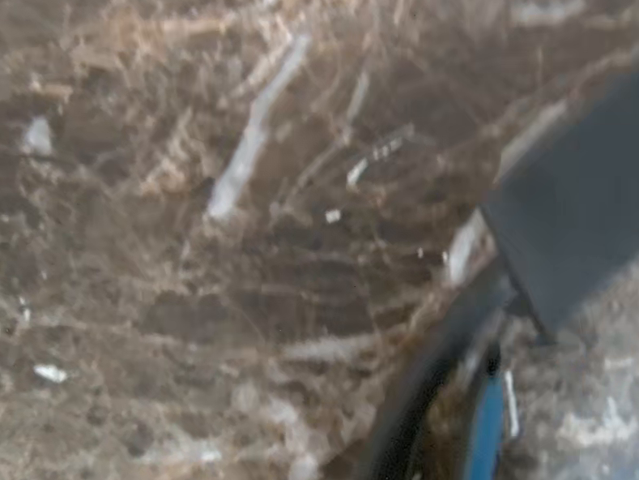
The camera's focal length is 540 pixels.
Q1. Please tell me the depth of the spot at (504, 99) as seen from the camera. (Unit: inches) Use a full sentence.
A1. The camera sees the spot at (504, 99) at a depth of 4.3 in.

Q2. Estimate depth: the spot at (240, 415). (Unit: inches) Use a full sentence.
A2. Along the camera's viewing axis, the spot at (240, 415) is 4.8 in out.

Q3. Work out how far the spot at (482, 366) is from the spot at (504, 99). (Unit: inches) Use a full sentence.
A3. The segment joining the spot at (482, 366) and the spot at (504, 99) has a length of 2.1 in.

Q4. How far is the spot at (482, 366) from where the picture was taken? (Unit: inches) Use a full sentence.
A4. The distance between the lens and the spot at (482, 366) is 4.3 in.

